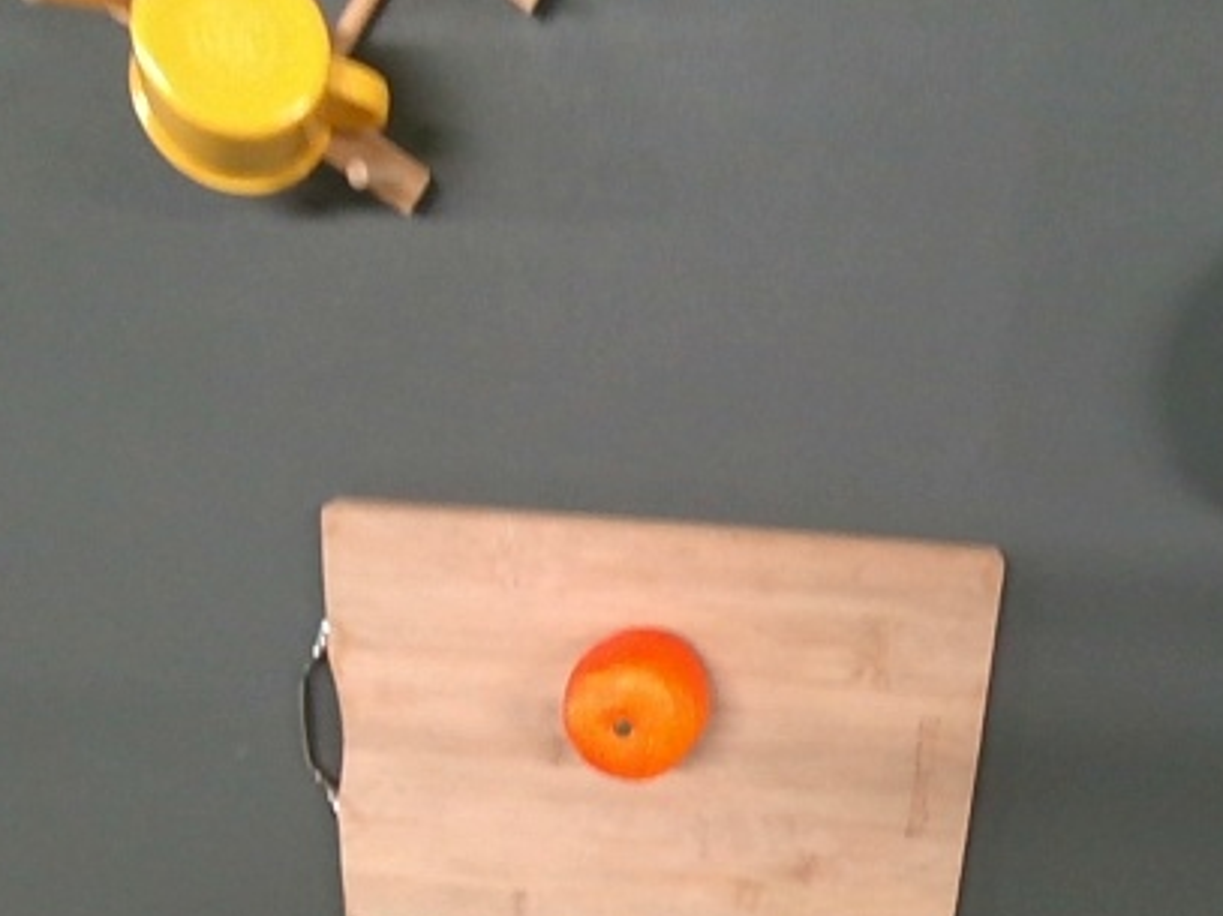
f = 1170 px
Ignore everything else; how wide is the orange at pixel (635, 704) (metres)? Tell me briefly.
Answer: For the orange at pixel (635, 704), the width is 0.070 m.
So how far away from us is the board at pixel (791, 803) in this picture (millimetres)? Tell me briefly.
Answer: The camera is separated from the board at pixel (791, 803) by 596 mm.
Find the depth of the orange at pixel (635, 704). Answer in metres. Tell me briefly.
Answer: The camera sees the orange at pixel (635, 704) at a depth of 0.522 m.
